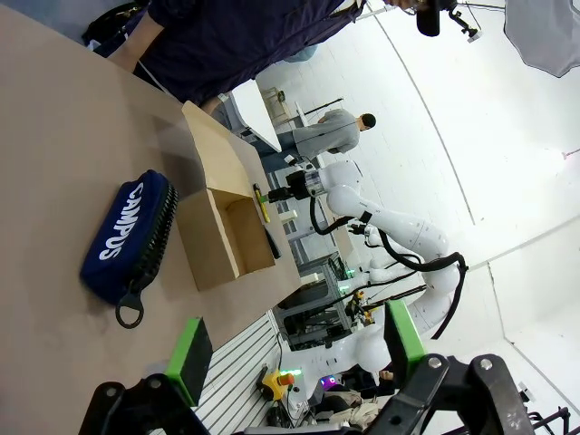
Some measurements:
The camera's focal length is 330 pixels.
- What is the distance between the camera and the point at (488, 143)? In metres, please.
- About 3.60 m.
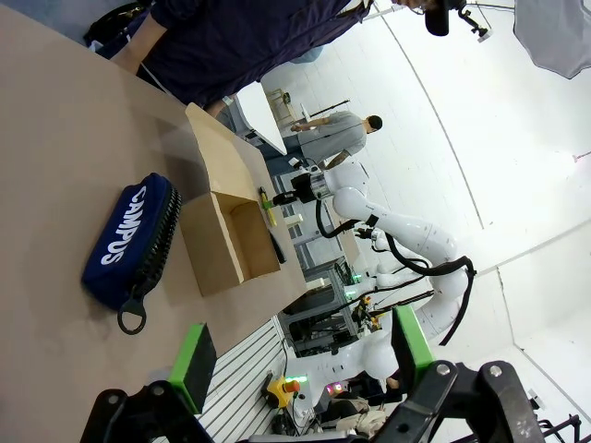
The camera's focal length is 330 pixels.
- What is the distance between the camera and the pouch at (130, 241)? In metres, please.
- About 0.38 m.
